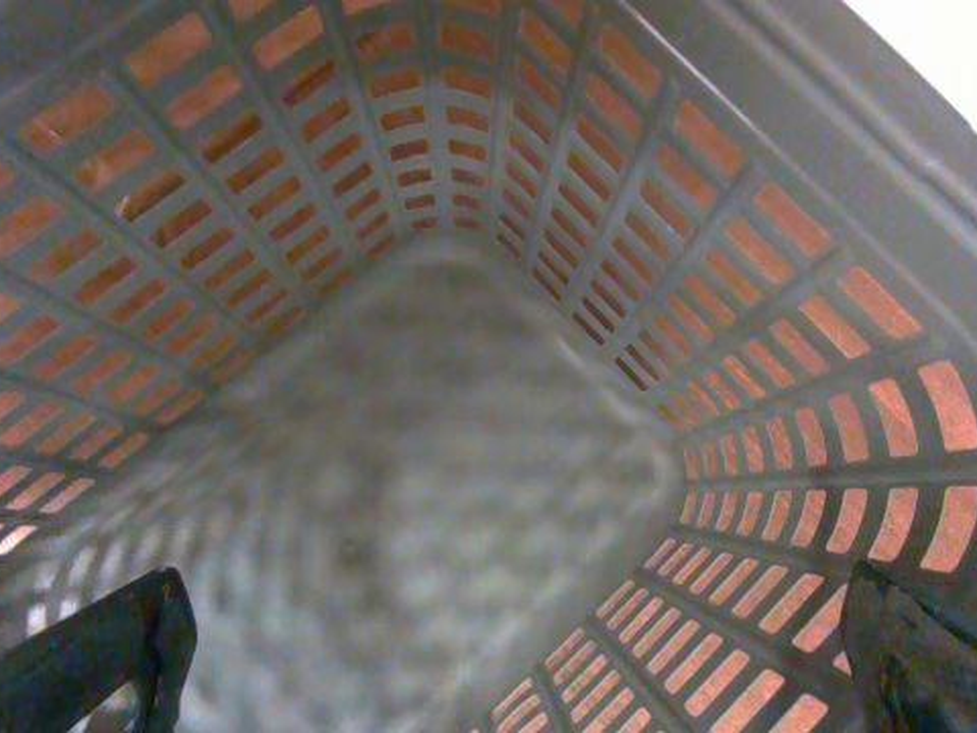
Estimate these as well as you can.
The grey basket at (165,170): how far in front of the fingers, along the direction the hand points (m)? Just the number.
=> 0.164
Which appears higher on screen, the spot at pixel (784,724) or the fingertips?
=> the fingertips
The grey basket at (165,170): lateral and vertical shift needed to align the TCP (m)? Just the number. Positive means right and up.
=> -0.124, +0.034
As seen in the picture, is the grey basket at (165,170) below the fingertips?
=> no
